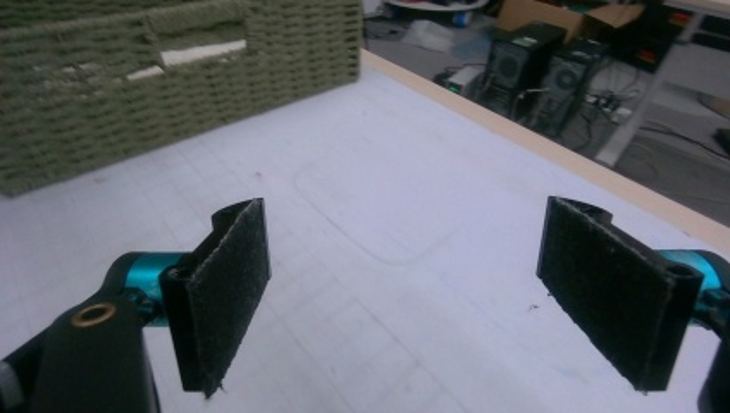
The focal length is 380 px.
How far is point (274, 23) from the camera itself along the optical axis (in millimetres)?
380

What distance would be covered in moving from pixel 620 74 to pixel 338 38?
97.85 inches

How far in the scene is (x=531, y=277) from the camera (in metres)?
0.28

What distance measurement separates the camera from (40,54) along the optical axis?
27.4 cm

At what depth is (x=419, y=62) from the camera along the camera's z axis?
2.25m

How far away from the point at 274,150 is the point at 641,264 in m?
0.34

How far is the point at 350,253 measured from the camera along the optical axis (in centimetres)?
28.4

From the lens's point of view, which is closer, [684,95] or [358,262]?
[358,262]

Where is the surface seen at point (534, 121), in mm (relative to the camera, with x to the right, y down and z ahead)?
(752, -375, 1651)

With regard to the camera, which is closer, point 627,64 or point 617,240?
point 617,240

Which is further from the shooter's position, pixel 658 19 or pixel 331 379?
pixel 658 19

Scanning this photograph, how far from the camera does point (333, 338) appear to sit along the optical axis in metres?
0.23

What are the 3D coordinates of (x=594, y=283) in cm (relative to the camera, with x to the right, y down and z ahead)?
(5.1, 1.7, 8.2)

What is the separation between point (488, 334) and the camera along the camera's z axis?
0.24 metres

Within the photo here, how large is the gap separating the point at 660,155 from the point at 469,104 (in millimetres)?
1645

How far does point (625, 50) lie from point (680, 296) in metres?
3.04

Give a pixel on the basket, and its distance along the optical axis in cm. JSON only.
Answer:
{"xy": [129, 95], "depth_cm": 32.6}

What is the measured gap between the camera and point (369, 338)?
0.23m
